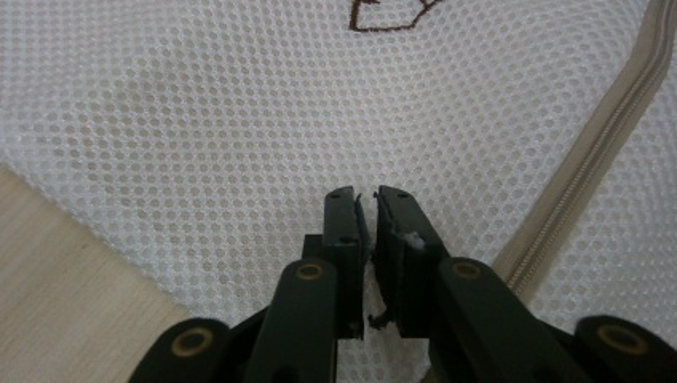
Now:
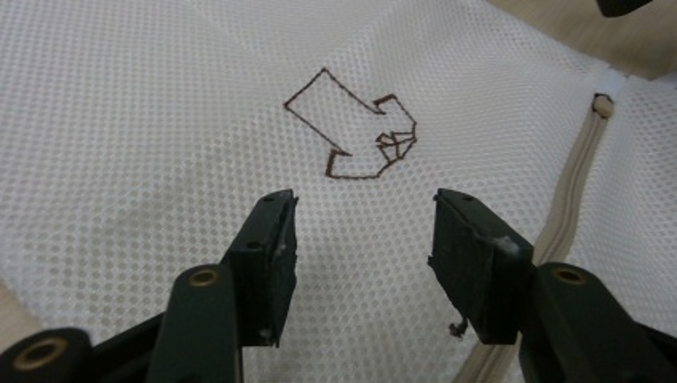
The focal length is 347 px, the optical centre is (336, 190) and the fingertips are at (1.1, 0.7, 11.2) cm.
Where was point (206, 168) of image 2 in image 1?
[207, 26]
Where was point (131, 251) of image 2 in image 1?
[138, 128]
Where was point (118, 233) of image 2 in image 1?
[120, 109]
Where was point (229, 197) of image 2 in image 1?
[239, 60]
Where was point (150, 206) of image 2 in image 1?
[150, 75]
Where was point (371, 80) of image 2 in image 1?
out of view
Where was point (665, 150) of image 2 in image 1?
out of view
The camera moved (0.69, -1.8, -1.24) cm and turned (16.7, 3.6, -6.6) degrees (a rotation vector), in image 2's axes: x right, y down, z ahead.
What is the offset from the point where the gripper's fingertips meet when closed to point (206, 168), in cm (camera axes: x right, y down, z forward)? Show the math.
In image 1: (207, 26)
Lens distortion: small
Without the rotation = (207, 26) rotated by (-16.7, -3.6, 6.6) degrees = (208, 122)
Disparity in y = 122 - 168 = -46 px
Pixels from centre = 122 - 190 = -68 px
Depth = (focal length * move down - pixels from centre * move ahead) / disparity = (347 * (-1.8) - (-68) * (-1.24)) / (-46) = (-624.6 - 84.32) / (-46) = -708.92 / (-46) = 15.4 cm
Right of the camera = (x - centre x) * depth / focal length = (206 - 336) * 15.4 / 347 = -5.8 cm
Down from the camera = (y - centre y) * depth / focal length = (168 - 190) * 15.4 / 347 = -1.0 cm
Offset = (right, down, depth) - fingertips = (-5.8, -1.0, 15.4) - (1.1, 0.7, 11.2) = (-6.9, -1.7, 4.2) cm
Would the fingertips close on that exact spot? no
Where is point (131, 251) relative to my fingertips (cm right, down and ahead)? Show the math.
In image 1: (138, 128)
Lens distortion: small
Without the rotation = (138, 128) rotated by (-16.7, -3.6, 6.6) degrees = (115, 205)
Disparity in y = 205 - 251 = -46 px
Pixels from centre = 205 - 190 = 15 px
Depth = (focal length * move down - pixels from centre * move ahead) / disparity = (347 * (-1.8) - 15 * (-1.24)) / (-46) = (-624.6 - (-18.6)) / (-46) = -606 / (-46) = 13.2 cm
Right of the camera = (x - centre x) * depth / focal length = (131 - 336) * 13.2 / 347 = -7.8 cm
Down from the camera = (y - centre y) * depth / focal length = (251 - 190) * 13.2 / 347 = 2.3 cm
Offset = (right, down, depth) - fingertips = (-7.8, 2.3, 13.2) - (1.1, 0.7, 11.2) = (-8.9, 1.6, 2.0) cm
Would the fingertips close on that exact spot? no
